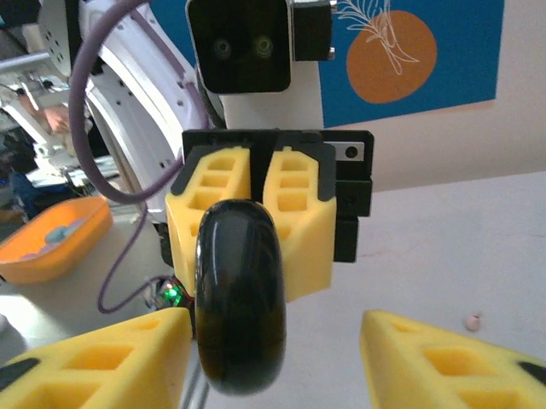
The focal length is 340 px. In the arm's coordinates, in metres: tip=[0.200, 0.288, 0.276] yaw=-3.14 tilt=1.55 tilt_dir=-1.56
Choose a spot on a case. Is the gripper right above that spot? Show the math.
Case: at (240, 298)
Where the gripper would land: (276, 324)
Offset right in the picture: about -0.004 m
Offset up in the picture: about -0.010 m (as if seen from straight overhead; perspective puts the point's pixel above the landing spot)
Picture right, in the arm's axes = (cos(yaw), sin(yaw)) = (cos(-3.14), sin(-3.14)) = (-1.000, -0.002)
Picture up, in the arm's axes = (-sin(yaw), cos(yaw)) = (0.002, -1.000)
Move = offset right * picture right + offset up * picture up = -0.004 * (-1.000, -0.002) + (-0.010) * (0.002, -1.000) = (0.004, 0.010) m
Target = tip + move = (0.200, 0.288) + (0.004, 0.010) = (0.204, 0.298) m
Distance to move = sqrt(0.004^2 + 0.010^2) = 0.011 m
Lined up (within 0.02 m)? 0.011 < 0.02, so yes
